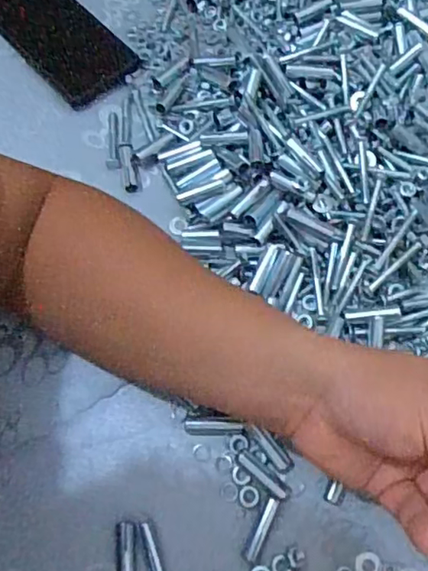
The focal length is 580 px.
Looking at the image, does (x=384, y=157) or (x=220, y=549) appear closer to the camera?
(x=220, y=549)

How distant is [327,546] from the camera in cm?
37.3

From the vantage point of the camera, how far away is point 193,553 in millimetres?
379

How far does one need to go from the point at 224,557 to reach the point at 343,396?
0.498 feet

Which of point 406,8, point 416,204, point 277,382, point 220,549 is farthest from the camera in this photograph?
point 406,8

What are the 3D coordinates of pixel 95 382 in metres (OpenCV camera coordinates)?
(-0.081, 0.066, 0.417)

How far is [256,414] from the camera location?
32.1cm

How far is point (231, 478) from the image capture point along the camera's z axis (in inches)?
15.37

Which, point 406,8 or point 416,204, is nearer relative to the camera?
point 416,204

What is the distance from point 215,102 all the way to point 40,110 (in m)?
0.158

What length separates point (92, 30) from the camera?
0.528 m

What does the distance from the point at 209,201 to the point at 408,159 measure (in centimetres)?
16.2

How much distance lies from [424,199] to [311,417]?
0.206 m

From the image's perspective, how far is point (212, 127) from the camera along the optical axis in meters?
0.471

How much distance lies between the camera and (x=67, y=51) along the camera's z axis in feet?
1.731

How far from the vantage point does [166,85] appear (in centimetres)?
49.9

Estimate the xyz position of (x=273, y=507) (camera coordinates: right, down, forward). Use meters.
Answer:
(0.039, 0.140, 0.378)

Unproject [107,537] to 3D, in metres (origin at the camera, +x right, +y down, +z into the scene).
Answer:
(-0.066, 0.157, 0.385)

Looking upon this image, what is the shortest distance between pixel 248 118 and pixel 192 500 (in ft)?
0.930

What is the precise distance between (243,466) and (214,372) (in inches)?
3.70

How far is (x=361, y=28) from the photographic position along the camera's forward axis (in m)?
0.483

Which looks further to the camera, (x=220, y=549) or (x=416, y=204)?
(x=416, y=204)

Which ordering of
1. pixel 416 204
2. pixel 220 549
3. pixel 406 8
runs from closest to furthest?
pixel 220 549, pixel 416 204, pixel 406 8
